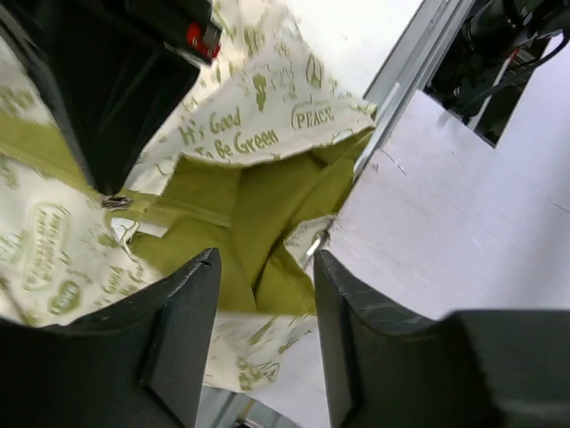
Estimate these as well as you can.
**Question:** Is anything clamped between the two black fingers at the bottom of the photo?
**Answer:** No, the fingers are apart and nothing looks clamped between them.

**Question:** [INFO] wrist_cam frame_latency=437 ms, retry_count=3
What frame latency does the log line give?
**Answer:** 437 ms

**Question:** Estimate, in the real 3D scene, the distance from the spot near (464, 222) to point (502, 46). In mm, please.
**Answer:** about 202 mm

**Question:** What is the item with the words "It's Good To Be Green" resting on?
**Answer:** A white surface

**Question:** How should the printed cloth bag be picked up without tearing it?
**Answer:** Pinch an edge and lift gently

